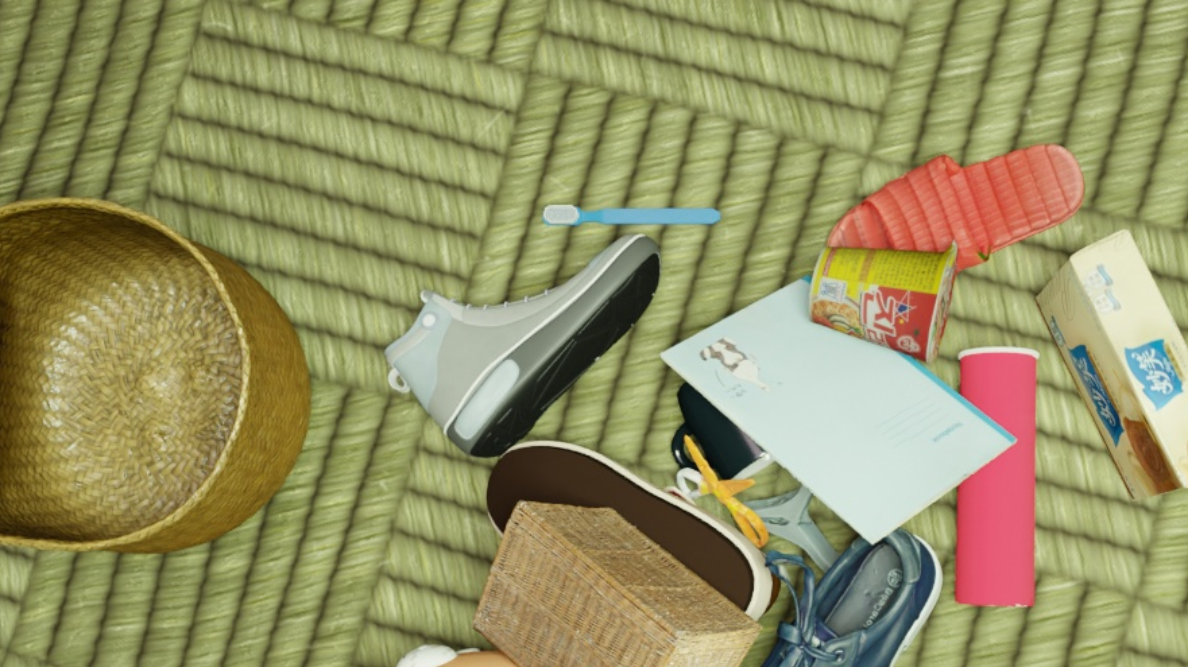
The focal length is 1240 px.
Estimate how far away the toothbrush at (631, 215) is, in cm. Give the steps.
Edges: (541, 215), (721, 215)
Real size parallel to the image plane ≈ 16.7 cm
Size in the image = 721 - 541 = 180 px
Depth = focal length × real size / size in the image = 1240 × 16.7 / 180 = 115.0 cm
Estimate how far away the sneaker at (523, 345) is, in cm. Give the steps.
Edges: (644, 234), (446, 437)
Real size parallel to the image plane ≈ 25.8 cm
Size in the image = √((644 - 446)² + (437 - 234)²) = 284 px
Depth = focal length × real size / size in the image = 1240 × 25.8 / 284 = 112.6 cm
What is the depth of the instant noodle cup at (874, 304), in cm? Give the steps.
Edges: (810, 301), (950, 301)
Real size parallel to the image plane ≈ 12.0 cm
Size in the image = 950 - 810 = 140 px
Depth = focal length × real size / size in the image = 1240 × 12.0 / 140 = 106.3 cm
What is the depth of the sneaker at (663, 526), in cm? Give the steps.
Edges: (488, 477), (771, 574)
Real size parallel to the image plane ≈ 26.5 cm
Size in the image = √((771 - 488)² + (574 - 477)²) = 299 px
Depth = focal length × real size / size in the image = 1240 × 26.5 / 299 = 109.9 cm
